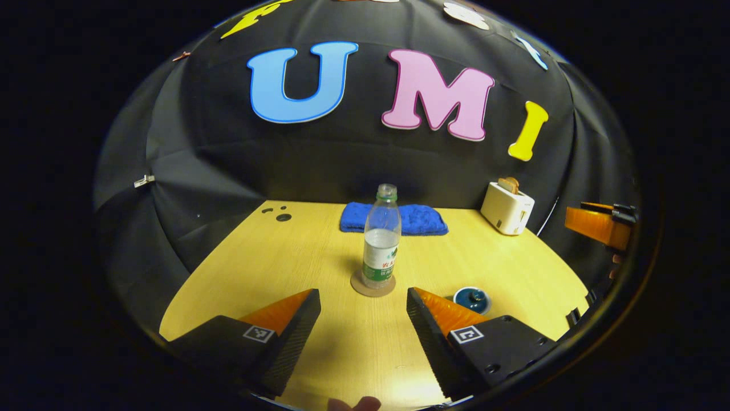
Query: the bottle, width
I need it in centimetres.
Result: 6 centimetres.
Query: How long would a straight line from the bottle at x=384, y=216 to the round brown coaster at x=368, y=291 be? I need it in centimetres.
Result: 19 centimetres.
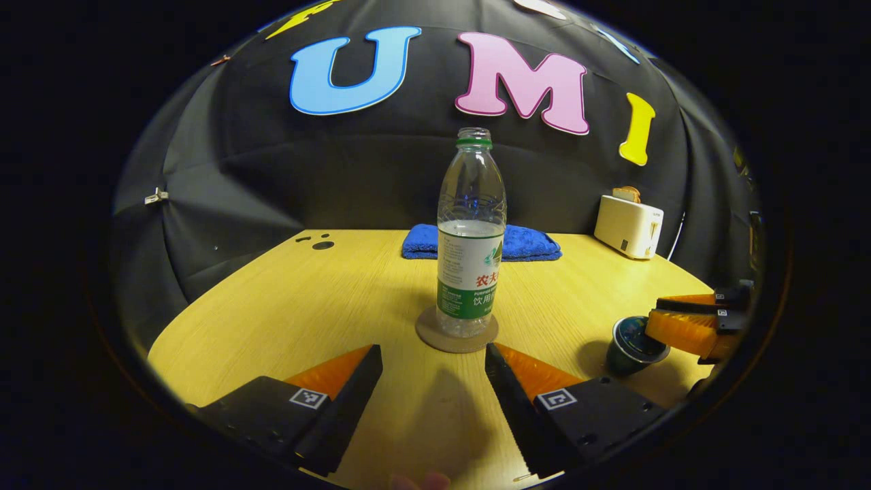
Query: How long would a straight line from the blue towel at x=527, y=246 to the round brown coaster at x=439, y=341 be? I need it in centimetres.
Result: 30 centimetres.
